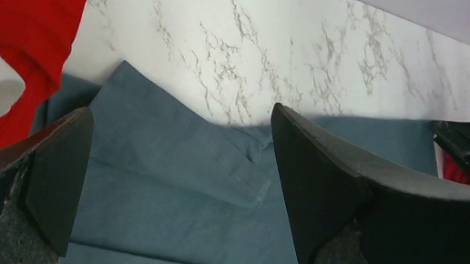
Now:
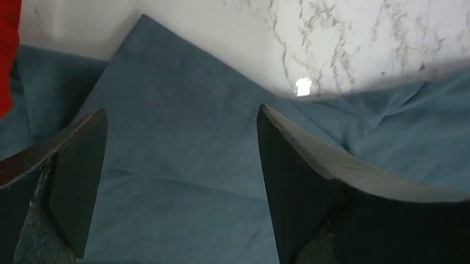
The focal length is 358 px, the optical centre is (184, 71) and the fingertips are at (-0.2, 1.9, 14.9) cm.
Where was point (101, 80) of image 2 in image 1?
[97, 97]
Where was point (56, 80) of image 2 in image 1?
[68, 94]
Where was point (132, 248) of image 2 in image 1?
[104, 227]
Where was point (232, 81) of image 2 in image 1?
[177, 106]
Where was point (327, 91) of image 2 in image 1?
[234, 120]
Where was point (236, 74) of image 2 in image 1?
[179, 102]
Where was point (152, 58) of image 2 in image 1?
[129, 86]
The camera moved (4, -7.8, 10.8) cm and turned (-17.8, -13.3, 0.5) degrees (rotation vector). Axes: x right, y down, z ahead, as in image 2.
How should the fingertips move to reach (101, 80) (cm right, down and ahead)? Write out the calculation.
Same point in image 1: (97, 97)
Lens distortion: small
Without the rotation = (97, 97) rotated by (17.8, 13.3, -0.5) degrees = (181, -15)
Disparity in y = -15 - 80 = -95 px
Pixels from centre = -15 - 71 = -86 px
Depth = (focal length × move down - pixels from centre × move ahead) / disparity = (358 × (-7.8) - (-86) × 10.8) / (-95) = (-2792.4 - (-928.8)) / (-95) = -1863.6 / (-95) = 19.6 cm
Right of the camera = (x - centre x) × depth / focal length = (101 - 184) × 19.6 / 358 = -4.5 cm
Down from the camera = (y - centre y) × depth / focal length = (80 - 71) × 19.6 / 358 = 0.5 cm
From the fingertips = (right, down, depth) - fingertips = (-4.5, 0.5, 19.6) - (-0.2, 1.9, 14.9) = (-4.3, -1.4, 4.7) cm
If I closed now, would that point be between the fingertips? no
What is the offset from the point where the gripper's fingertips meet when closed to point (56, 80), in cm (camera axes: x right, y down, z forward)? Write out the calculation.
Same point in image 1: (68, 94)
Lens distortion: small
Without the rotation = (68, 94) rotated by (17.8, 13.3, -0.5) degrees = (153, -17)
Disparity in x = 153 - 56 = 97 px
Pixels from centre = 153 - 184 = -31 px
Depth = (focal length × move right - pixels from centre × move ahead) / disparity = (358 × 4 - (-31) × 10.8) / 97 = (1432 - (-334.8)) / 97 = 1766.8 / 97 = 18.2 cm
Right of the camera = (x - centre x) × depth / focal length = (56 - 184) × 18.2 / 358 = -6.5 cm
Down from the camera = (y - centre y) × depth / focal length = (80 - 71) × 18.2 / 358 = 0.5 cm
From the fingertips = (right, down, depth) - fingertips = (-6.5, 0.5, 18.2) - (-0.2, 1.9, 14.9) = (-6.3, -1.4, 3.3) cm
If I closed now, would that point be between the fingertips? no
